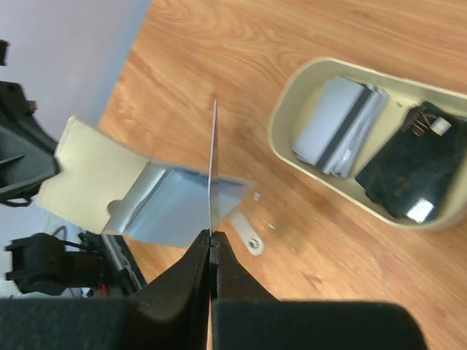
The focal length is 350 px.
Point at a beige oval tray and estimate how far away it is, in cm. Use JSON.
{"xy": [294, 107], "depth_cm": 36.3}
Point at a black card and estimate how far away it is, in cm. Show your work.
Pixel: (404, 178)
Edge pixels: (386, 143), (452, 177)
Apparent size = √((452 − 386)² + (177 − 143)²) = 74 px
Actual size ≈ 5.9 cm
Depth = focal length × actual size / apparent size = 350 × 5.9 / 74 = 27.9 cm
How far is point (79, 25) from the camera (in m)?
0.663
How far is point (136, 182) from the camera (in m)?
0.253
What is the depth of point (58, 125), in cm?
75.0
